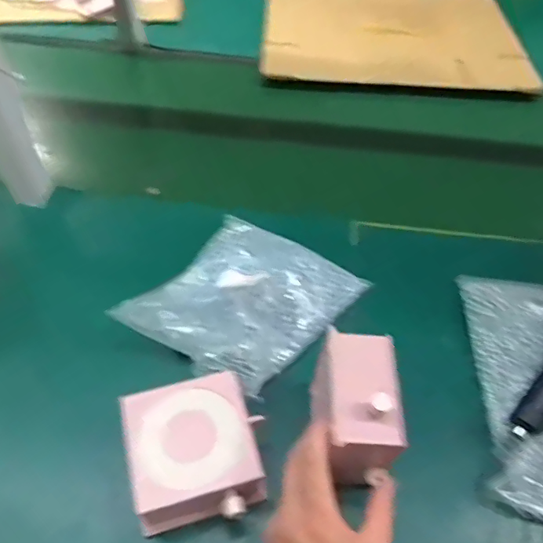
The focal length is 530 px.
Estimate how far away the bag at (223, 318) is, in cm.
57.4
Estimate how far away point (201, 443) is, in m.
0.43
